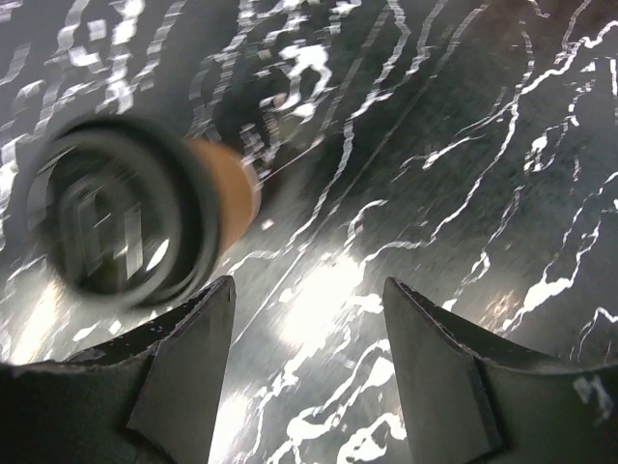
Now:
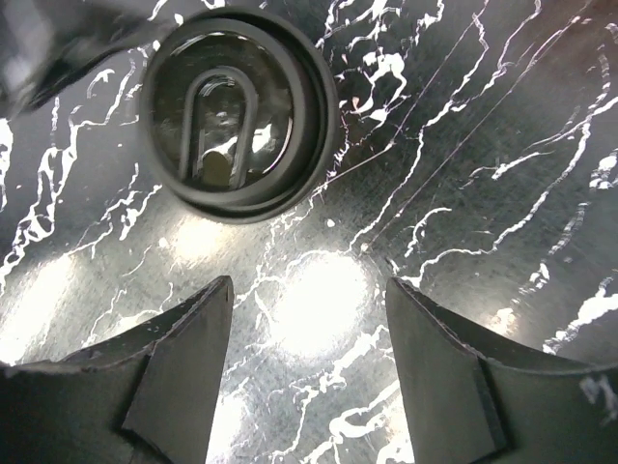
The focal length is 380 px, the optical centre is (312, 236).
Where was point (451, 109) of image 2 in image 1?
[376, 99]
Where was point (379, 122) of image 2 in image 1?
[304, 118]
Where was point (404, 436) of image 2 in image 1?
[362, 435]
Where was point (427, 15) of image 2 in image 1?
[340, 3]
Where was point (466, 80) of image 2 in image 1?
[389, 68]
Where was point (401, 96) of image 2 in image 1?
[326, 88]
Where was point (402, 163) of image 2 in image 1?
[332, 158]
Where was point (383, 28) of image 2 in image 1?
[304, 18]
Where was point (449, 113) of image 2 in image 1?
[375, 103]
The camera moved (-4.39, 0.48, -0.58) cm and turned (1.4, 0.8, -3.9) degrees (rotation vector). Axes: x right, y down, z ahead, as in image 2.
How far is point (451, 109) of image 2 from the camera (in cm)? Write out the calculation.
Same point in image 1: (376, 99)
Lens distortion: small
Without the rotation = (376, 99) rotated by (-1.4, -0.8, 3.9) degrees = (379, 114)
Parallax in x = 379 − 451 = -72 px
Pixels from centre = 379 − 312 = 67 px
Depth = (focal length × move right − pixels from centre × move ahead) ÷ parallax = (380 × (-4.39) − 67 × (-0.58)) ÷ (-72) = (-1668.2 − (-38.86)) ÷ (-72) = -1629.34 ÷ (-72) = 22.6 cm
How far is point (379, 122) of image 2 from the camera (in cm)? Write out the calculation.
Same point in image 1: (304, 118)
Lens distortion: small
Without the rotation = (304, 118) rotated by (-1.4, -0.8, 3.9) degrees = (306, 128)
Parallax in x = 306 − 379 = -73 px
Pixels from centre = 306 − 312 = -6 px
Depth = (focal length × move right − pixels from centre × move ahead) ÷ parallax = (380 × (-4.39) − (-6) × (-0.58)) ÷ (-73) = (-1668.2 − 3.48) ÷ (-73) = -1671.68 ÷ (-73) = 22.9 cm
